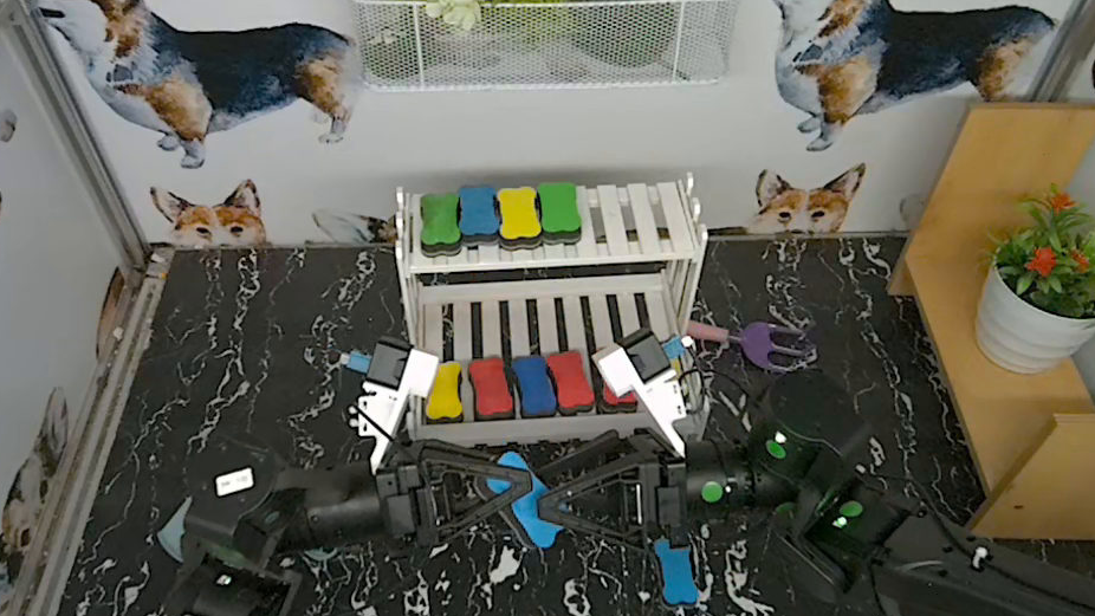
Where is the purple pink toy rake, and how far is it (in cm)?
(764, 341), 113.1 cm
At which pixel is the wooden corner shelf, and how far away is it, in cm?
(1048, 465), 83.1 cm
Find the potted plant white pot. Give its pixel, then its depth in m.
(1057, 274), 0.902 m
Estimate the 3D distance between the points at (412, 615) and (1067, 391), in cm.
76.1
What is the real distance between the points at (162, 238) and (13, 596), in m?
0.52
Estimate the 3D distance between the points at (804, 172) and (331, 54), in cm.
64.1
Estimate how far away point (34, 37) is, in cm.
98.6
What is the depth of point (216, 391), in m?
1.09
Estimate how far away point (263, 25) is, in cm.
102.2
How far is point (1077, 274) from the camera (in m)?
0.90
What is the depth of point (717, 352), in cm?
112.5
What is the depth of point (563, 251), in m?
0.85
